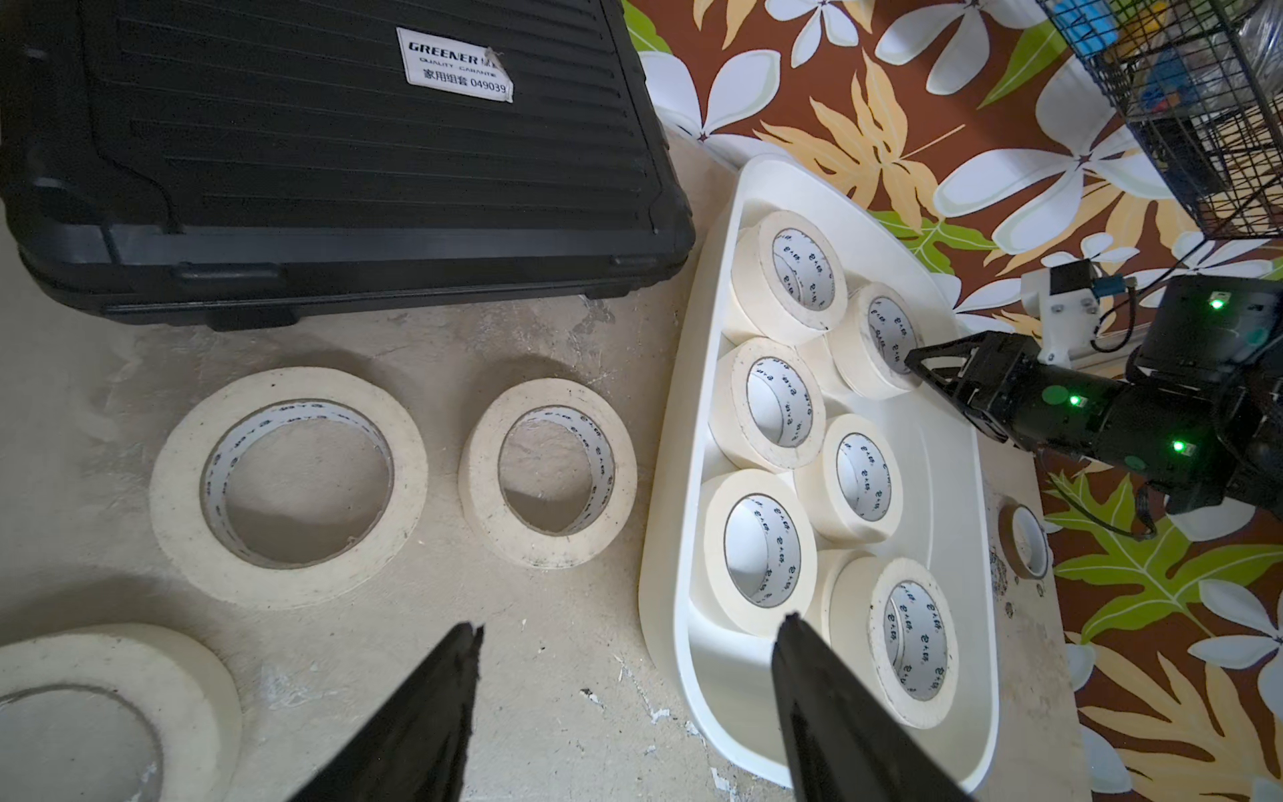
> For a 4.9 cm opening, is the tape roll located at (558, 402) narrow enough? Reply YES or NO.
NO
